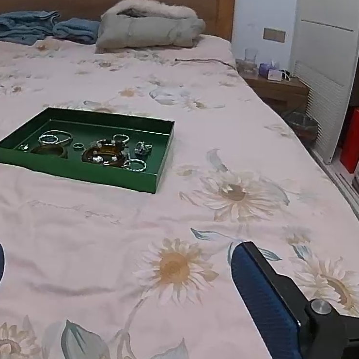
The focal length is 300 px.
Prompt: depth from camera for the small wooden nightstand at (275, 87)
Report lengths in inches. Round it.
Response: ~66 in

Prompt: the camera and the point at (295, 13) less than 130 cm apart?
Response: no

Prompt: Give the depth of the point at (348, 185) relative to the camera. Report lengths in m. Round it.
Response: ~1.37 m

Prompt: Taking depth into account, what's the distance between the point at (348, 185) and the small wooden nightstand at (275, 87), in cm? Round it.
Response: ~71 cm

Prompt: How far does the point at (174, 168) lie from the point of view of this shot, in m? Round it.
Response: ~0.52 m

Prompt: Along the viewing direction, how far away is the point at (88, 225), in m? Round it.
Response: ~0.38 m

